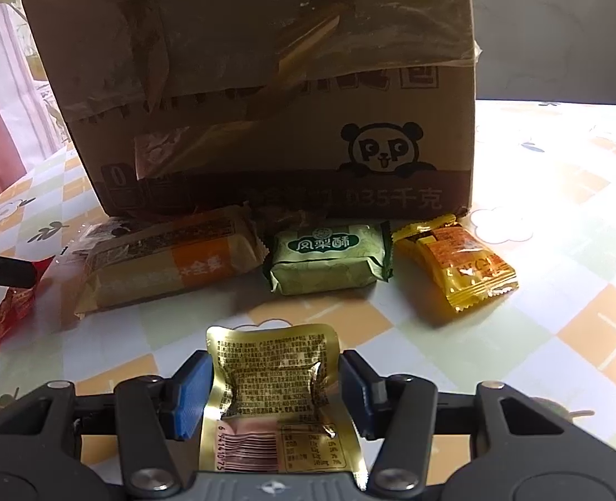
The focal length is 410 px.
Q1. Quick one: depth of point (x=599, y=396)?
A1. Roughly 13.5 cm.

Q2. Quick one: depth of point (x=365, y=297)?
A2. Roughly 21.2 cm.

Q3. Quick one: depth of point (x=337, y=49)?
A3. Roughly 19.4 cm.

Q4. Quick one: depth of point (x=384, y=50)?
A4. Roughly 19.2 cm.

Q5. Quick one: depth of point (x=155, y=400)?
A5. Roughly 8.7 cm.

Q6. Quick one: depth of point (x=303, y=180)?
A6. Roughly 25.9 cm.

